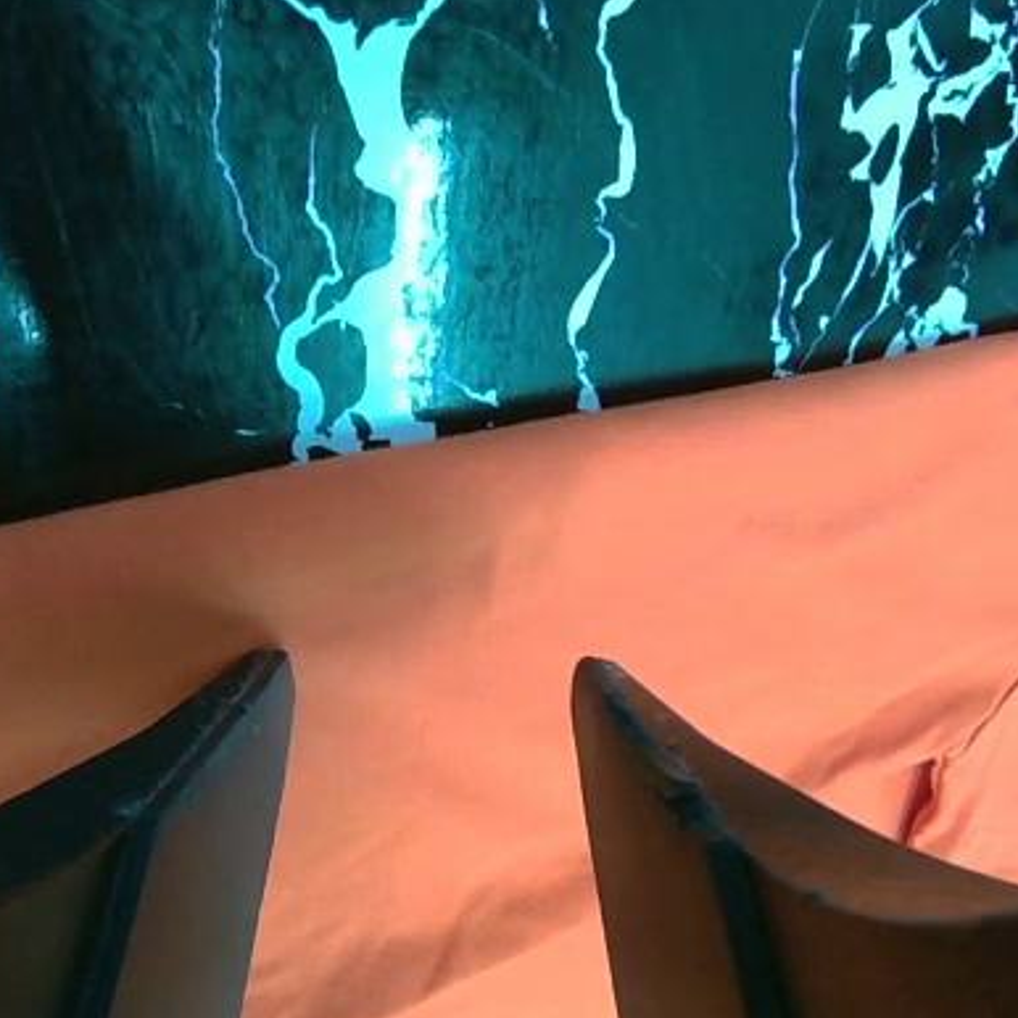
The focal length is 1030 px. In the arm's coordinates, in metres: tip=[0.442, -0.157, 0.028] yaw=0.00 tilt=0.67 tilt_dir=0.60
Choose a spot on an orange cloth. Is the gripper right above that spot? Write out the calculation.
Orange cloth: at (974, 563)
Going straight down, the gripper lands at: (382, 638)
Offset right in the image ≈ 0.154 m
Offset up in the image ≈ -0.029 m, after correcting for the viewing angle (in raw pixels, the point is above the landing spot)
Image right, in the arm's axes = (cos(yaw), sin(yaw)) = (cos(0.00), sin(0.00)) = (1.000, 0.000)
Image up, in the arm's axes = (-sin(yaw), cos(yaw)) = (0.000, 1.000)
Move = offset right × image right + offset up × image up = 0.154 × (1.000, 0.000) + (-0.029) × (0.000, 1.000) = (0.154, -0.029) m
New position = tip + move = (0.442, -0.157) + (0.154, -0.029) = (0.596, -0.186) m
Distance to move = √(0.154² + (-0.029)²) = 0.157 m
Lined up (within 0.02 m)? 0.157 ≥ 0.02, so no
